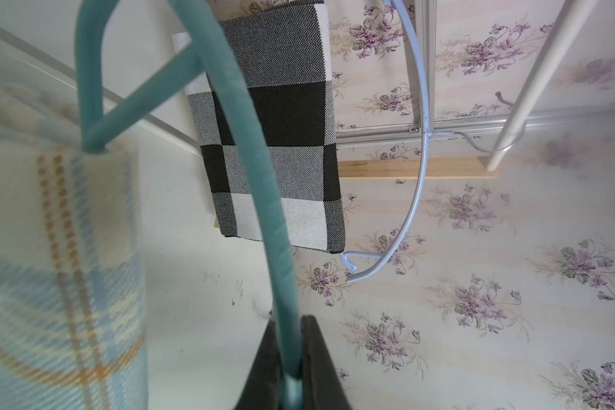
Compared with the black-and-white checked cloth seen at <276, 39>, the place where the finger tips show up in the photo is lower.
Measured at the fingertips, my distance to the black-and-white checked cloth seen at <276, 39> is 27.9 cm.
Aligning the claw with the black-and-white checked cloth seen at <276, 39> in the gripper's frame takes 1.9 cm left and 9.3 cm up.
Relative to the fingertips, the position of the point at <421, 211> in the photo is higher.
